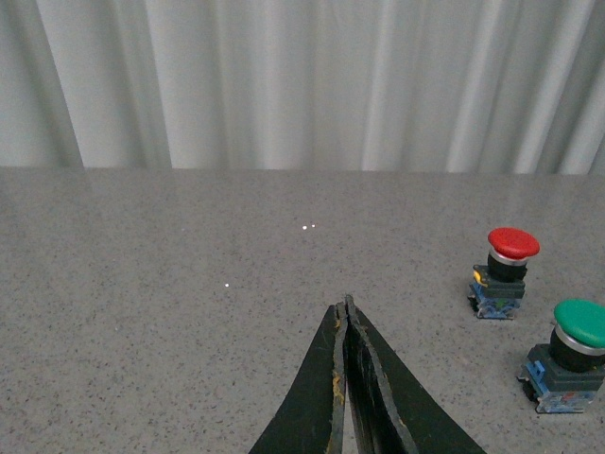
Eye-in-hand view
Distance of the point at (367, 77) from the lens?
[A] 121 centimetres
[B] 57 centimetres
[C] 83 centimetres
B
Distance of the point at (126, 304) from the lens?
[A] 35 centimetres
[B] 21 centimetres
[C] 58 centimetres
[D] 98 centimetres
A
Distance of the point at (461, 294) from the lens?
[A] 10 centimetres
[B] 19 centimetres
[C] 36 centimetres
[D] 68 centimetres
C
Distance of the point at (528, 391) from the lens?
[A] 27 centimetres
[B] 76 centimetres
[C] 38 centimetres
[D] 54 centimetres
A
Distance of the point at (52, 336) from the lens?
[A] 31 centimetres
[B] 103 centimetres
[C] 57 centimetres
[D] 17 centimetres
A
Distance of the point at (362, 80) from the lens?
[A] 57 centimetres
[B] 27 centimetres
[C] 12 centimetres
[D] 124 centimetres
A
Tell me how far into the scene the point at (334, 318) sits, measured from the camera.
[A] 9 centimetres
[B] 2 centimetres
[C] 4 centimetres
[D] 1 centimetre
A
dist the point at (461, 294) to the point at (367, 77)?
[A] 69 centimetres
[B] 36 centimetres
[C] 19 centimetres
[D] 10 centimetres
B
